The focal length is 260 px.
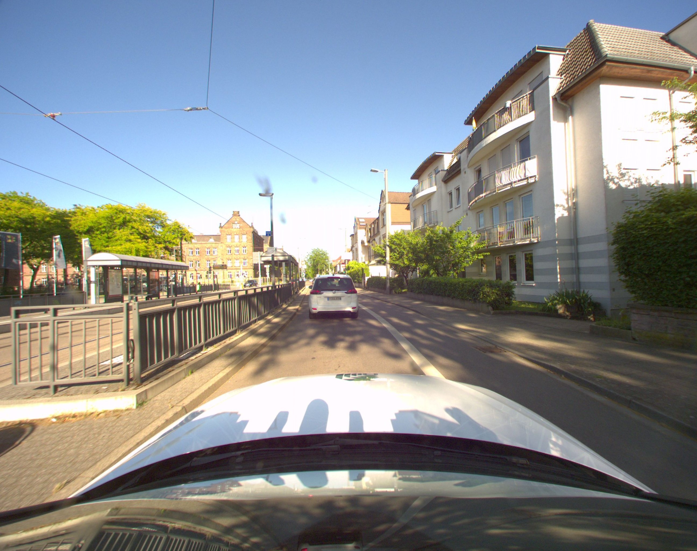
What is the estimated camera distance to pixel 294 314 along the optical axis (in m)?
10.4

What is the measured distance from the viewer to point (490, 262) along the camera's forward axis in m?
15.2

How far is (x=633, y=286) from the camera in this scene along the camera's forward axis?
498 centimetres

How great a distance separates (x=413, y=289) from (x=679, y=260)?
11.7 m

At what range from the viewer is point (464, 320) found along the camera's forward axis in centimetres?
851

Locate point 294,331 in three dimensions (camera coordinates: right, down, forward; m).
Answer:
(-1.67, 1.61, 7.39)

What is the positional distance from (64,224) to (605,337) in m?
53.0

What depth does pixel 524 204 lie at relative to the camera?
42.6 feet

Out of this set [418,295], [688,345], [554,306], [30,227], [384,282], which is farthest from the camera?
[30,227]

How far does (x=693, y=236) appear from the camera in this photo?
4106 mm

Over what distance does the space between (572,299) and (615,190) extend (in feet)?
14.5

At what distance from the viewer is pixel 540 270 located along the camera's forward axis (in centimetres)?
1188

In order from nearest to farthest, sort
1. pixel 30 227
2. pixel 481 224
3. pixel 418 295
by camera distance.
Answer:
pixel 418 295, pixel 481 224, pixel 30 227

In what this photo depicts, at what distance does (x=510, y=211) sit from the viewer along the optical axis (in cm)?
1545

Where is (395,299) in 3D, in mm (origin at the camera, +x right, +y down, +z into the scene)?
(2603, 1535, 16016)

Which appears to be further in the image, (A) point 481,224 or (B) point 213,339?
(A) point 481,224

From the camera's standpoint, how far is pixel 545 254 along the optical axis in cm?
1159

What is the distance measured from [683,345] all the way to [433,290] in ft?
29.3

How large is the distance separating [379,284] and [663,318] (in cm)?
1898

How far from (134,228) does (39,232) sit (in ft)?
46.0

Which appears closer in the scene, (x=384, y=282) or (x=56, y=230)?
(x=384, y=282)

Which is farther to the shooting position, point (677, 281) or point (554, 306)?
point (554, 306)

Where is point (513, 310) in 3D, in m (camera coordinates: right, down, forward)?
(5.61, 1.25, 9.17)
